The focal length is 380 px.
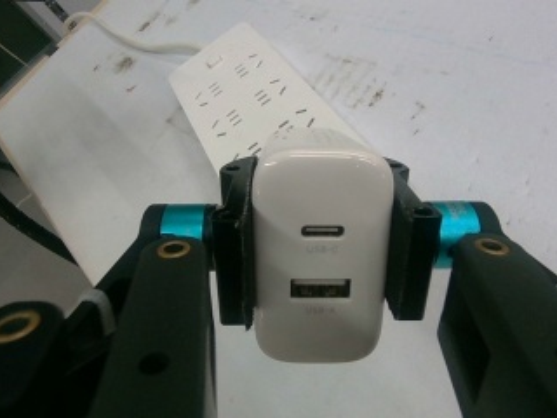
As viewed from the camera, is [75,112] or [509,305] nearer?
[509,305]

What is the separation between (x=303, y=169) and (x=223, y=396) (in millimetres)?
174

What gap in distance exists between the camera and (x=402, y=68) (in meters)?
0.273

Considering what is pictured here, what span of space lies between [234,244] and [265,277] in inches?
0.58

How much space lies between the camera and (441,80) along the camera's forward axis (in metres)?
0.255

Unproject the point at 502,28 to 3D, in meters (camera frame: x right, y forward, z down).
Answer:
(0.153, 0.256, -0.123)

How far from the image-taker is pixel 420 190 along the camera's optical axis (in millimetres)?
223

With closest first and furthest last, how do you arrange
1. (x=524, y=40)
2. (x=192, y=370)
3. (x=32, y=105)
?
(x=192, y=370) < (x=524, y=40) < (x=32, y=105)

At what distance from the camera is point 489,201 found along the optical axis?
0.205 m

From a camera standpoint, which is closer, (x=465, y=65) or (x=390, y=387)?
(x=390, y=387)

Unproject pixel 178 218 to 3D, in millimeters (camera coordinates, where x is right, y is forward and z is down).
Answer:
(-23, 88, 2)

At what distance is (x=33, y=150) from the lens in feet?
1.407

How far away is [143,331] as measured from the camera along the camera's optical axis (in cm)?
5.4

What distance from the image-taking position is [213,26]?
0.405 m

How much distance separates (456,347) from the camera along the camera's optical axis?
0.242 feet

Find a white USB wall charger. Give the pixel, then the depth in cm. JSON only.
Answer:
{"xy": [321, 253], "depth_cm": 8.9}

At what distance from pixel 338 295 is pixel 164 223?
0.146 feet
